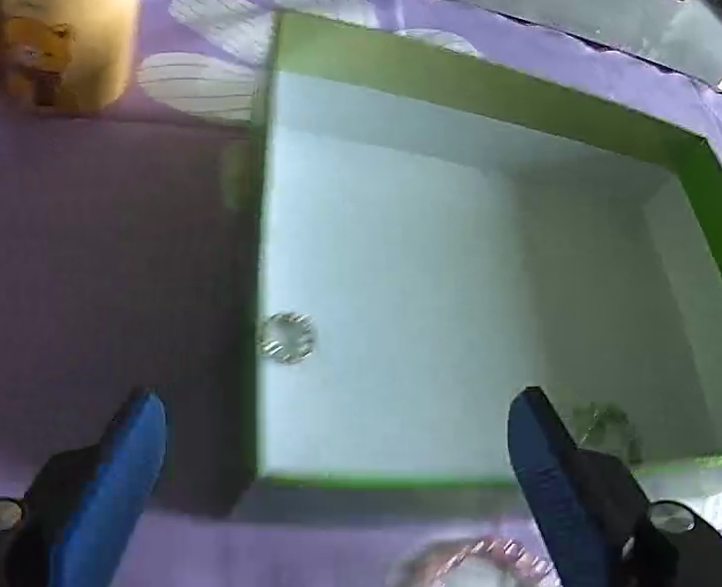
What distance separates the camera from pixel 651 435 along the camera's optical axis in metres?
0.29

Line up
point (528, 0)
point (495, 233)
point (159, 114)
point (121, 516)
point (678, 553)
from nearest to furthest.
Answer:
point (678, 553), point (121, 516), point (159, 114), point (495, 233), point (528, 0)

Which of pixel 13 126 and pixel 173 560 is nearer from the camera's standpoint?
pixel 173 560

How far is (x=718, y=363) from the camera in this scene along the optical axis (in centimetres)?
31.2

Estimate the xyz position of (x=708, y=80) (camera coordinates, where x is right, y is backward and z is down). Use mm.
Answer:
(1211, -1768, -703)

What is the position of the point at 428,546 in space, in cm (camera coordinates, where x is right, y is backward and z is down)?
(2.7, -22.5, 10.0)

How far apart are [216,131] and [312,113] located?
0.167 ft

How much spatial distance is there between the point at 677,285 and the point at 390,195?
19.7 cm

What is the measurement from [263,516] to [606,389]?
188mm

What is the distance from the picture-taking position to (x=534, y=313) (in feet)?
1.00

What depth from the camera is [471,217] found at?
32.5 centimetres

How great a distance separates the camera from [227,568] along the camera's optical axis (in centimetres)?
19.7

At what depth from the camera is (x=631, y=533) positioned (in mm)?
75

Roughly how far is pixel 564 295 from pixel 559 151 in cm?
8.7

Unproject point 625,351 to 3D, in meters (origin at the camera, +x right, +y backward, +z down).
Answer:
(0.145, -0.313, 0.034)

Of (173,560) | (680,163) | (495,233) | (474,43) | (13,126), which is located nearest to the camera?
(173,560)

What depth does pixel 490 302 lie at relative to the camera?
0.30m

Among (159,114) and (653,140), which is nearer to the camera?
(159,114)

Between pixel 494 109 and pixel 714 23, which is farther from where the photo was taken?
pixel 714 23

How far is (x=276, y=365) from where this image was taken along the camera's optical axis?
0.24 m

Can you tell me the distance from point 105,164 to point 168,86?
2.64 inches

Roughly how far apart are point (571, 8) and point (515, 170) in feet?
5.26

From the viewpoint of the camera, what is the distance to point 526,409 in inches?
4.32
